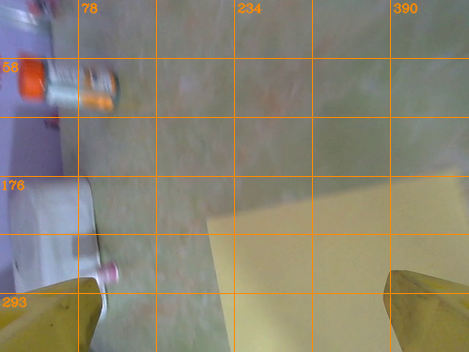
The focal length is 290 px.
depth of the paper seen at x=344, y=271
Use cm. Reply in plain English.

Approximately 17.7cm.

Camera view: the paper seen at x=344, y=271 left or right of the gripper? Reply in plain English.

Should be right.

